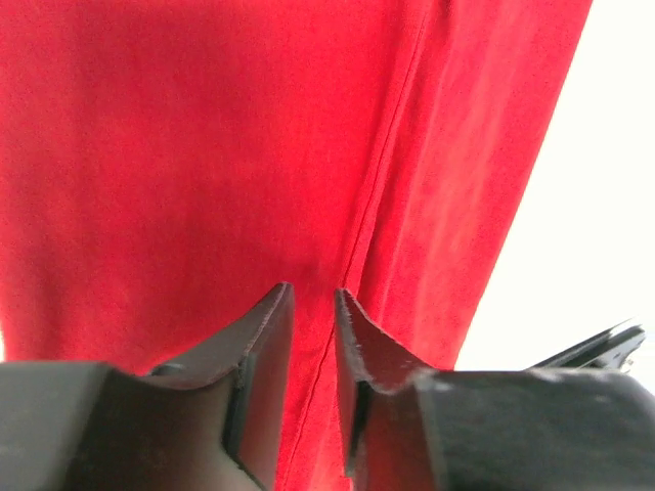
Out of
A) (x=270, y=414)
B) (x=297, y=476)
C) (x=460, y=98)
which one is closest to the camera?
(x=270, y=414)

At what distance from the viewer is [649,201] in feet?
0.952

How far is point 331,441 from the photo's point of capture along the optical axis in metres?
0.200

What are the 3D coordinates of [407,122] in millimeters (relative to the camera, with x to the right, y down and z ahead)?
(31, -48, 151)

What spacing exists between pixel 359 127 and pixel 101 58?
0.081 metres

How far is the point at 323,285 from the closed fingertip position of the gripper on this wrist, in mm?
14

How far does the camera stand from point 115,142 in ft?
0.367

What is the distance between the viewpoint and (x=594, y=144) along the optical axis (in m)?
0.230

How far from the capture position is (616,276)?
1.043ft

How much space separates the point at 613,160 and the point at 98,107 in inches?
10.91

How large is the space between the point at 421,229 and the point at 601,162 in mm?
148

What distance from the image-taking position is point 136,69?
108mm

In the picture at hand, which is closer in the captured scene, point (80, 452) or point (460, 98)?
point (80, 452)

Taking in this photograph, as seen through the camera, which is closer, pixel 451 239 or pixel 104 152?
pixel 104 152

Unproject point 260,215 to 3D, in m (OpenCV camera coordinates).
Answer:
(-0.022, -0.012, 0.139)

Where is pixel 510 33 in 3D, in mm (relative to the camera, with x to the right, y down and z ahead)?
(75, -88, 161)

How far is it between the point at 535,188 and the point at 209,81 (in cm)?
18.3

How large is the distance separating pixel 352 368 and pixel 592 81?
215 mm

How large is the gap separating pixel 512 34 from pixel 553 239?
0.454 feet

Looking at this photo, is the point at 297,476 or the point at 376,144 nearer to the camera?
the point at 376,144

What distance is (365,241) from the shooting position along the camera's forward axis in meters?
0.163

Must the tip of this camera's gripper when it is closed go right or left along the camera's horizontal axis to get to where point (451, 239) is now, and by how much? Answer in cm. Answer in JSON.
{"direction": "right", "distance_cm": 6.4}

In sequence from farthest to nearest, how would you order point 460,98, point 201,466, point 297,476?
point 297,476 > point 460,98 > point 201,466

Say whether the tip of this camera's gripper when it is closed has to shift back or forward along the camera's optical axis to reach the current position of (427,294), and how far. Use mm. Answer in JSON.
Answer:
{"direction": "forward", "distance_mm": 44}

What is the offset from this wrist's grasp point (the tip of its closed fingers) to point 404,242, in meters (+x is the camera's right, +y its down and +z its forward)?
(0.039, -0.020, 0.024)

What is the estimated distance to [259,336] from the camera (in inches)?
3.74

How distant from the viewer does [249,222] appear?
0.452 ft
